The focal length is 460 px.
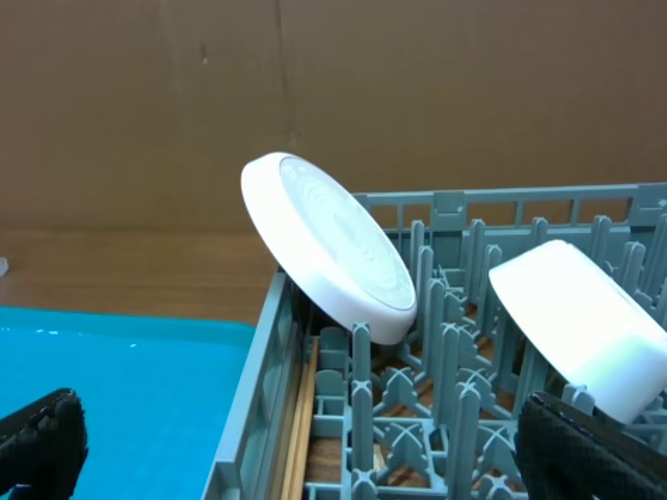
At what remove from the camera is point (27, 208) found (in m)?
0.695

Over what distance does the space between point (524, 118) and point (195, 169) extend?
425mm

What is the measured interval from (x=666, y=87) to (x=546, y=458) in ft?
1.895

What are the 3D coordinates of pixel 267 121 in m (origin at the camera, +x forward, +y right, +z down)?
(0.585, -0.086, -0.166)

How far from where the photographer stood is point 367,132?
0.577m

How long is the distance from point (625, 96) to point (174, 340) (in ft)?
1.795

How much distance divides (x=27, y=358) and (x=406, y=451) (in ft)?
1.144

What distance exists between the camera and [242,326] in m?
0.414

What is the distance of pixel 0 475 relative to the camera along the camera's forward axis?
0.217ft

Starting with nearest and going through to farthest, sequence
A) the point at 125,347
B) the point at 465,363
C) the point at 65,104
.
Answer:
the point at 465,363 → the point at 125,347 → the point at 65,104

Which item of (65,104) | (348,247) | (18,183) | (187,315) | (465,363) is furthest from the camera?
(18,183)

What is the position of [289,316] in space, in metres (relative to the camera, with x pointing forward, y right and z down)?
(0.324, -0.031, 0.047)

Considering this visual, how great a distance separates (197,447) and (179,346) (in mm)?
124

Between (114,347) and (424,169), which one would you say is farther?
(424,169)

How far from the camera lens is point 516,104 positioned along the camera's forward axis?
1.778 ft

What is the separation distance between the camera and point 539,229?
435 mm

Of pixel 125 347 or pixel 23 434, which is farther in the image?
pixel 125 347

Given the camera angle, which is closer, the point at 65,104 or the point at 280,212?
the point at 280,212

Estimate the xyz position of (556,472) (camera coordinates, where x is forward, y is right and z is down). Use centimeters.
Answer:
(8.5, 4.0, 4.0)

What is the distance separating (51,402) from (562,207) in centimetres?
51.6

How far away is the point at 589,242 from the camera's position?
0.449 m

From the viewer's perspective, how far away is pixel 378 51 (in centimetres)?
53.3

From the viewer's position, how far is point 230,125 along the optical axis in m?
0.593
